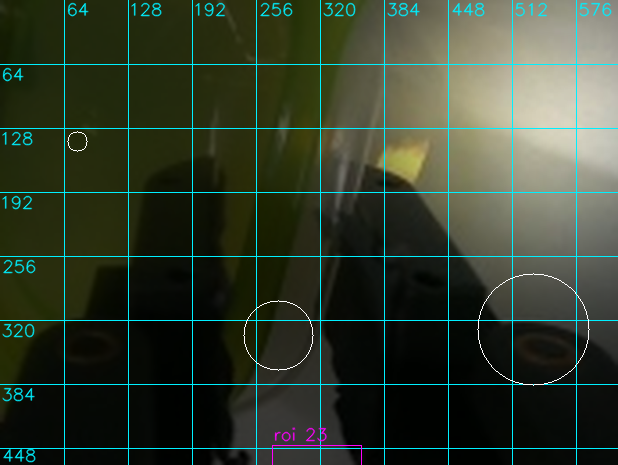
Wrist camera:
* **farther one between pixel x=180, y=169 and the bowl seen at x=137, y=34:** the bowl seen at x=137, y=34
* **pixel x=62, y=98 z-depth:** 14.5 centimeters
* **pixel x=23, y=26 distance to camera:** 15.1 centimeters
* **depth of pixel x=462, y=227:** 15.9 centimeters
